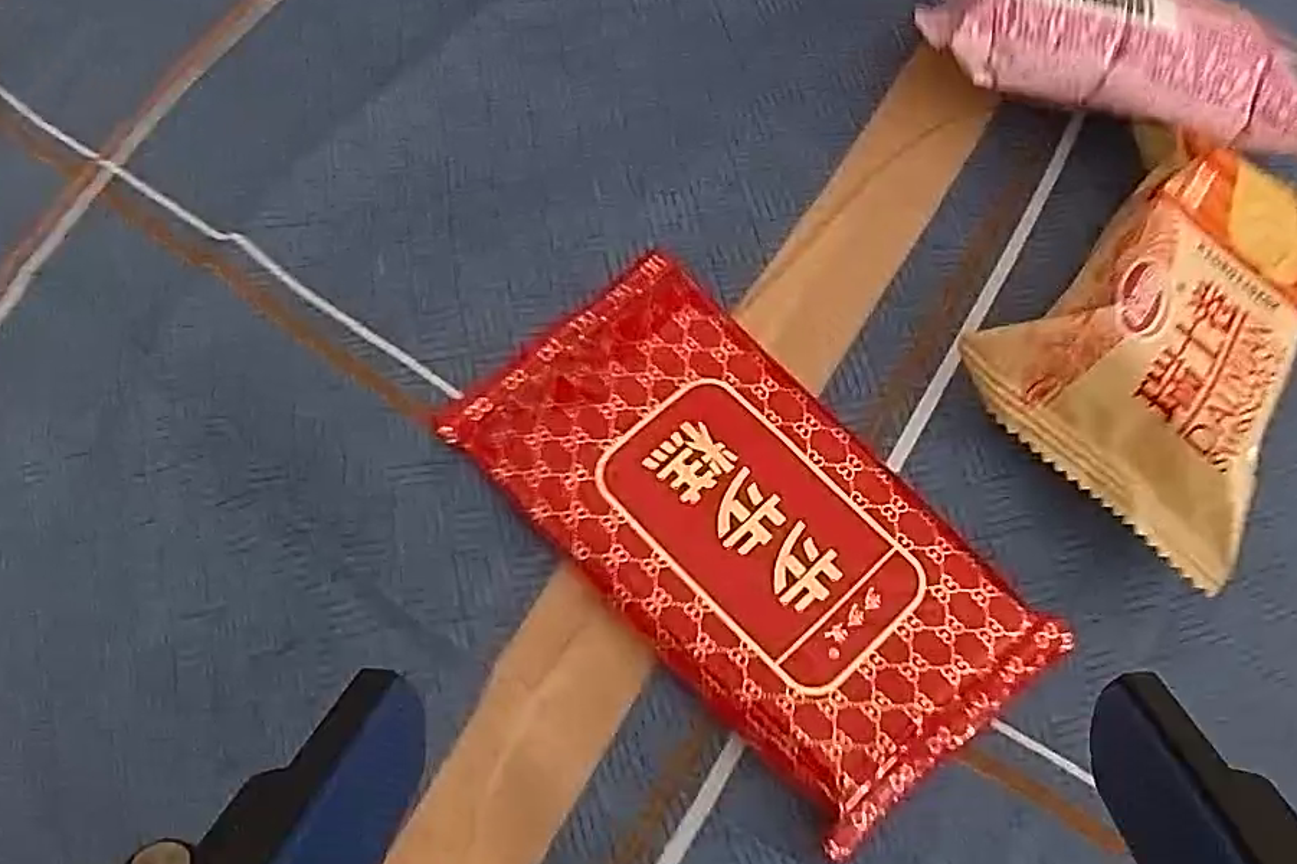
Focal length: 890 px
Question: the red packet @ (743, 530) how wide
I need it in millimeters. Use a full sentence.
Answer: To grasp the red packet @ (743, 530), the gripper must open about 53mm.

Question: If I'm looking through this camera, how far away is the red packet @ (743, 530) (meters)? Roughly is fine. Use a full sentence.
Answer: From where the picture was taken, the red packet @ (743, 530) is about 0.16m away.

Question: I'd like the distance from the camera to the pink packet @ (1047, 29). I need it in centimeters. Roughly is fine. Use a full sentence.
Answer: Relative to the camera, the pink packet @ (1047, 29) sits at a depth of 17cm.

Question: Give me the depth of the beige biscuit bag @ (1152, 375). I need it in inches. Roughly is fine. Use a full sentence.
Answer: The distance from the camera to the beige biscuit bag @ (1152, 375) is 6in.

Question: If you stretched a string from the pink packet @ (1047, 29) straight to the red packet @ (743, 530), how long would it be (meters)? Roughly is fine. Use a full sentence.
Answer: The pink packet @ (1047, 29) and the red packet @ (743, 530) are 0.12m apart.

